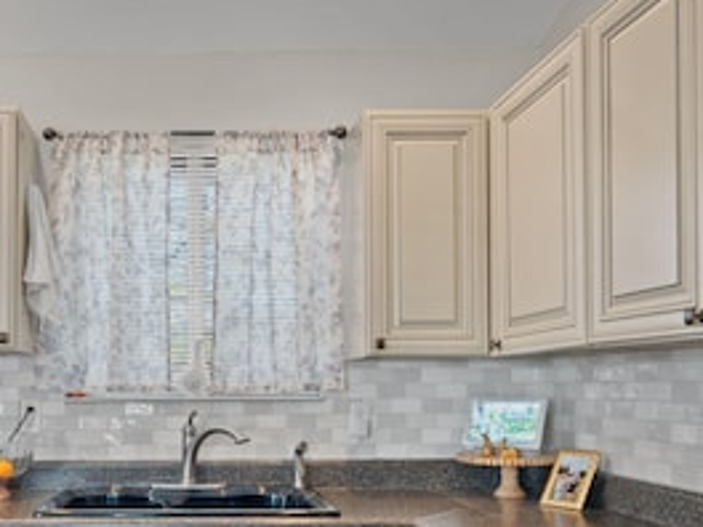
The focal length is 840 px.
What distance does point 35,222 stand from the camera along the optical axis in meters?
2.70

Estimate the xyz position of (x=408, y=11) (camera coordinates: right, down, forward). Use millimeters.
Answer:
(165, -845, 3140)

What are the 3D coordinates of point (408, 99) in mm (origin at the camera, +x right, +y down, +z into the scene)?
(178, -574, 3252)

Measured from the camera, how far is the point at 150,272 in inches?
117

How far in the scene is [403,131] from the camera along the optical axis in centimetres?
292

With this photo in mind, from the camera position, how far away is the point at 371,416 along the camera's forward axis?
3.07m

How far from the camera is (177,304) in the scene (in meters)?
2.96

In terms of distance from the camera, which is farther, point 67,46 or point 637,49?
point 67,46

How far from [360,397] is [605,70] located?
138 cm

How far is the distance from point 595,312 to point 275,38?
5.13 ft

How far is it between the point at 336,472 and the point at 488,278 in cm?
84

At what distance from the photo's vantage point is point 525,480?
9.86 ft

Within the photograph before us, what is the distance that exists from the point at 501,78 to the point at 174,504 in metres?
1.92

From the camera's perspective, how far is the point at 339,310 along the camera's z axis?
3.07m

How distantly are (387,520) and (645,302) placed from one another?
0.91m

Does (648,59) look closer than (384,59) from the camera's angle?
Yes

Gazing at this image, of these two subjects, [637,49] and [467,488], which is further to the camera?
[467,488]

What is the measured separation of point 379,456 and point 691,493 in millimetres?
1066

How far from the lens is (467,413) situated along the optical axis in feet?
10.3

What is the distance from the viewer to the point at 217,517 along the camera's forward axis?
230 centimetres

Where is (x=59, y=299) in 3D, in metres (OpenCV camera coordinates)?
(-1.01, 0.12, 2.81)
